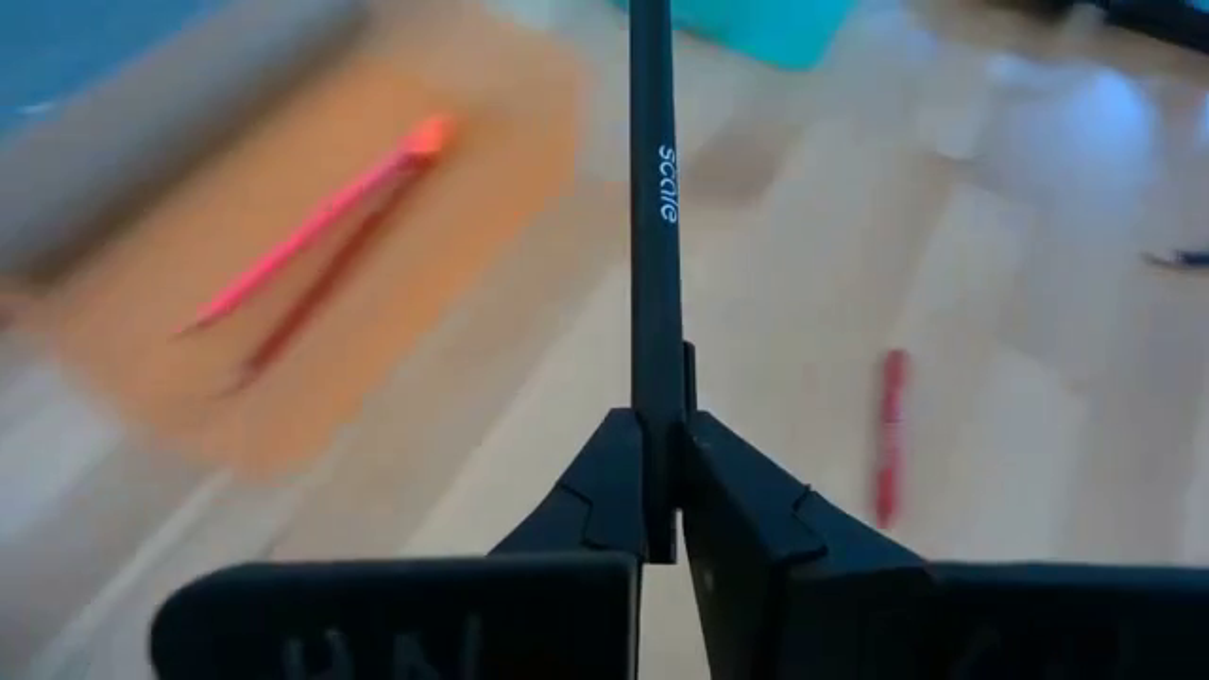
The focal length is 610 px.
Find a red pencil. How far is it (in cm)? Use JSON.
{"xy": [422, 144], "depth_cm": 35.6}
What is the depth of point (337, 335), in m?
0.304
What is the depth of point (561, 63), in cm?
40.7
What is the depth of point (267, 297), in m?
0.313
